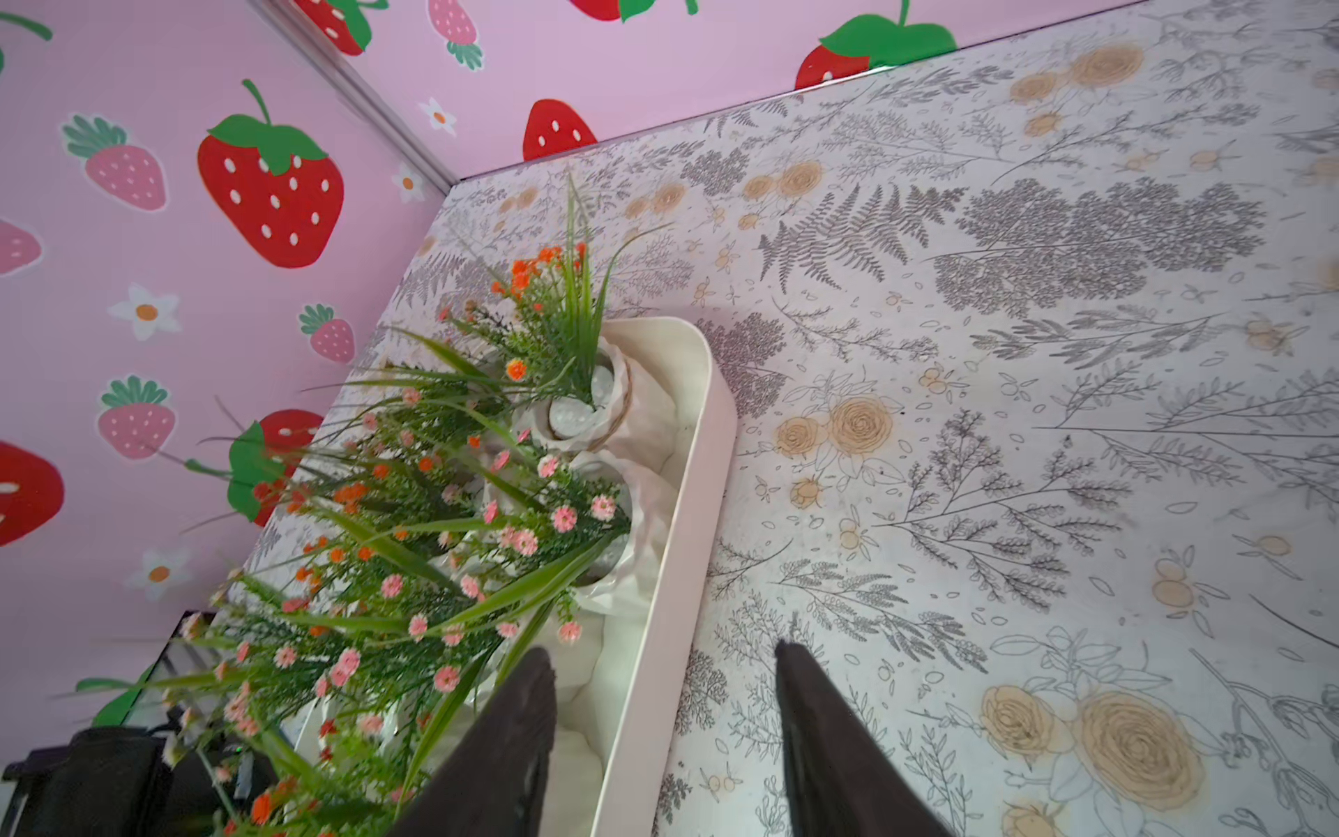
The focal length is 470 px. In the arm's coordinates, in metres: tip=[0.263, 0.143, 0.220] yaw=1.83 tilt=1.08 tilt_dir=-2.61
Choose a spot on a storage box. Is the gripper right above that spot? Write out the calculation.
Storage box: pixel (696, 508)
Spot straight below the gripper: (836, 709)
Gap right in the picture ≈ -0.055 m
Gap up in the picture ≈ 0.097 m
Picture right, in the arm's axes = (cos(yaw), sin(yaw)) = (cos(1.83), sin(1.83)) = (-0.256, 0.967)
Picture up, in the arm's axes = (-sin(yaw), cos(yaw)) = (-0.967, -0.256)
Move = gap right · picture right + gap up · picture up = -0.055 · (-0.256, 0.967) + 0.097 · (-0.967, -0.256) = (-0.080, -0.078) m
New position = tip + move = (0.263, 0.143) + (-0.080, -0.078) = (0.183, 0.065) m
Distance to move = √((-0.080)² + (-0.078)²) = 0.112 m
Lined up (within 0.02 m)? 0.112 ≥ 0.02, so no
